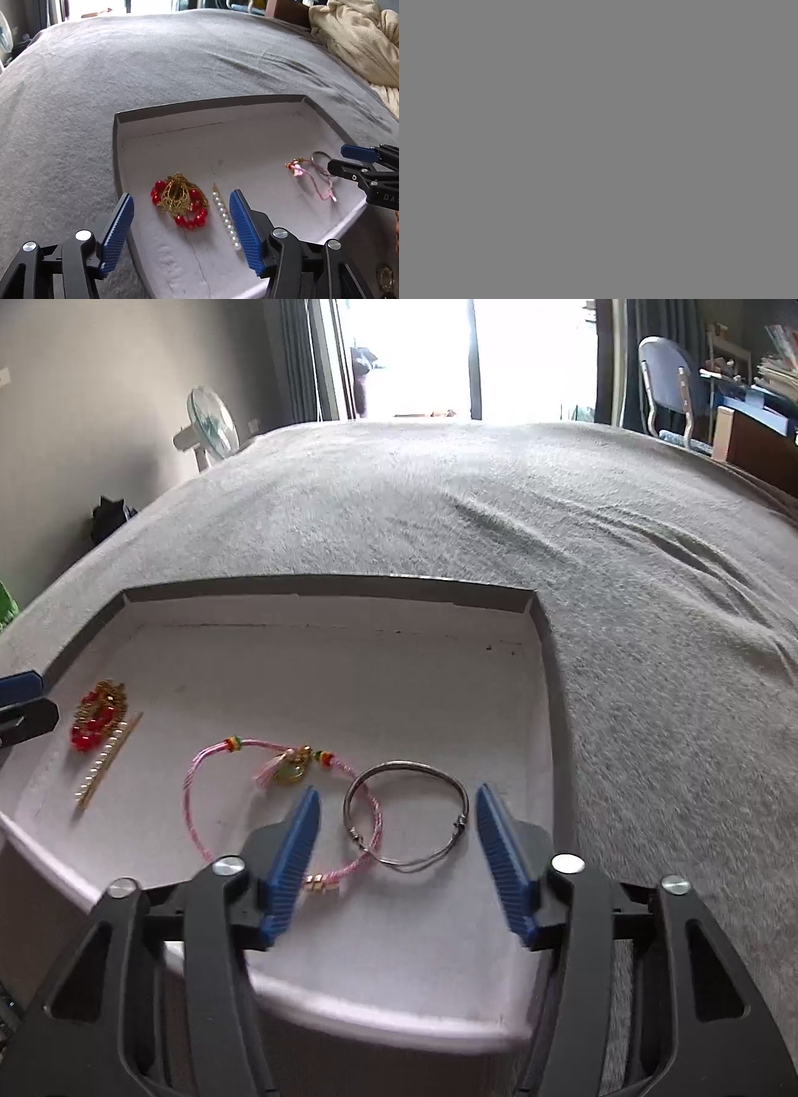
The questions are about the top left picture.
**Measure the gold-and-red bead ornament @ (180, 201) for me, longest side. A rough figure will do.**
5 cm.

